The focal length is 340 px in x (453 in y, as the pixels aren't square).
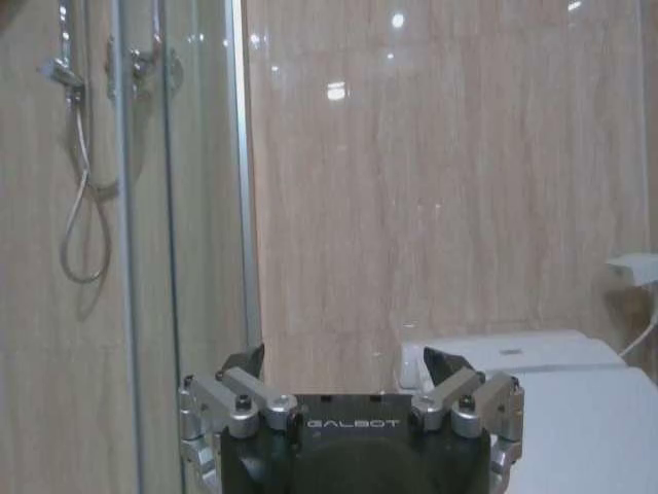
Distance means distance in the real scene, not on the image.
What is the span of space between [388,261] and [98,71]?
0.861 m

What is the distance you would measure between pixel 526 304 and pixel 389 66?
1.967 ft

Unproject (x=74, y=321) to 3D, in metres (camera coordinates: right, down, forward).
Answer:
(-0.697, 0.134, 0.898)

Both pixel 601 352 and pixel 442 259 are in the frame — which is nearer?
pixel 601 352

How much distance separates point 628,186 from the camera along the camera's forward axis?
0.837m

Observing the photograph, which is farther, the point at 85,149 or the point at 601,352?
the point at 85,149

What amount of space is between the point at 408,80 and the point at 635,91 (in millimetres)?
582

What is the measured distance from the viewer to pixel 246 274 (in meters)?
0.837

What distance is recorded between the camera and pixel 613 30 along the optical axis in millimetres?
862

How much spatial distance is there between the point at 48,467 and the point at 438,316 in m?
1.099

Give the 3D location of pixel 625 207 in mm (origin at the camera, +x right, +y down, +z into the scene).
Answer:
(754, -93, 836)

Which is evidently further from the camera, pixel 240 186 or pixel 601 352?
pixel 240 186

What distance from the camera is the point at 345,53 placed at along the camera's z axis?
0.927m

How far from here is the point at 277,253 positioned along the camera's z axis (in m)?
0.914

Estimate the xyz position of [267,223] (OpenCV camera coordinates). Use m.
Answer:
(-0.174, -0.064, 0.914)

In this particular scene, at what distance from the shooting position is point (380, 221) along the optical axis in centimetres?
89.2

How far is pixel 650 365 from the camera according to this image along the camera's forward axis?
813mm

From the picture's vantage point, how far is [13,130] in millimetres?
906

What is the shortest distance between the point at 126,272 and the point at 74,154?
0.661m

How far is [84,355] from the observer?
907 mm

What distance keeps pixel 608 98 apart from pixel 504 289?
1.523 ft
